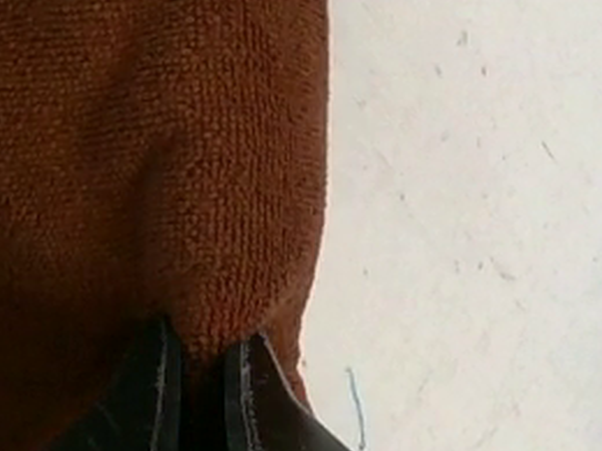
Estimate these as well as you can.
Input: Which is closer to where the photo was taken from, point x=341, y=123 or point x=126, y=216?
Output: Point x=126, y=216.
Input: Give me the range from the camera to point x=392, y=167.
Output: Approximately 28.2 centimeters.
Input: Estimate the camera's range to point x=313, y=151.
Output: Approximately 15.4 centimeters.
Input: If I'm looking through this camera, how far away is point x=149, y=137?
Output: Approximately 14.0 centimeters.
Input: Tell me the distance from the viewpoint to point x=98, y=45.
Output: Approximately 14.1 centimeters.
